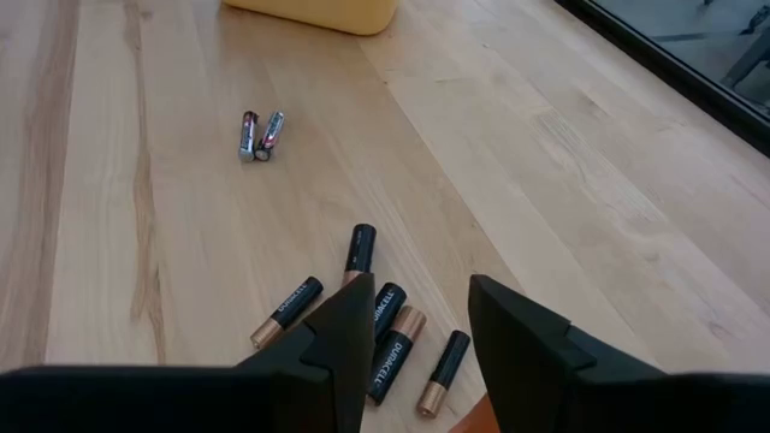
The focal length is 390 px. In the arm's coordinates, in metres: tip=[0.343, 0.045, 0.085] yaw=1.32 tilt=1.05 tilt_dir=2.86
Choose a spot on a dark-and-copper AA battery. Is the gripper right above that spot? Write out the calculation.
Dark-and-copper AA battery: at (391, 354)
Where the gripper would land: (397, 388)
Offset right in the image ≈ -0.004 m
Offset up in the image ≈ 0.012 m
Image right, in the arm's axes = (cos(yaw), sin(yaw)) = (cos(1.32), sin(1.32)) = (0.248, 0.969)
Image up, in the arm's axes = (-sin(yaw), cos(yaw)) = (-0.969, 0.248)
Move = offset right × image right + offset up × image up = -0.004 × (0.248, 0.969) + 0.012 × (-0.969, 0.248) = (-0.013, -0.001) m
Target = tip + move = (0.343, 0.045) + (-0.013, -0.001) = (0.330, 0.044) m
Distance to move = √((-0.013)² + (-0.001)²) = 0.013 m
Lined up (within 0.02 m)? 0.013 < 0.02, so yes
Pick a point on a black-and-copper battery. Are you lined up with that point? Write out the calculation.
Black-and-copper battery: at (308, 290)
Where the gripper would land: (397, 388)
Offset right in the image ≈ -0.046 m
Offset up in the image ≈ 0.043 m
Image right, in the arm's axes = (cos(yaw), sin(yaw)) = (cos(1.32), sin(1.32)) = (0.248, 0.969)
Image up, in the arm's axes = (-sin(yaw), cos(yaw)) = (-0.969, 0.248)
Move = offset right × image right + offset up × image up = -0.046 × (0.248, 0.969) + 0.043 × (-0.969, 0.248) = (-0.053, -0.034) m
Target = tip + move = (0.343, 0.045) + (-0.053, -0.034) = (0.290, 0.011) m
Distance to move = √((-0.053)² + (-0.034)²) = 0.063 m
Lined up (within 0.02 m)? 0.063 ≥ 0.02, so no
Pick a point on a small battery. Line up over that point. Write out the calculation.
Small battery: at (268, 142)
Where the gripper would land: (397, 388)
Offset right in the image ≈ -0.087 m
Offset up in the image ≈ 0.152 m
Image right, in the arm's axes = (cos(yaw), sin(yaw)) = (cos(1.32), sin(1.32)) = (0.248, 0.969)
Image up, in the arm's axes = (-sin(yaw), cos(yaw)) = (-0.969, 0.248)
Move = offset right × image right + offset up × image up = -0.087 × (0.248, 0.969) + 0.152 × (-0.969, 0.248) = (-0.169, -0.047) m
Target = tip + move = (0.343, 0.045) + (-0.169, -0.047) = (0.174, -0.002) m
Distance to move = √((-0.169)² + (-0.047)²) = 0.175 m
Lined up already (within 0.02 m)? 0.175 ≥ 0.02, so no
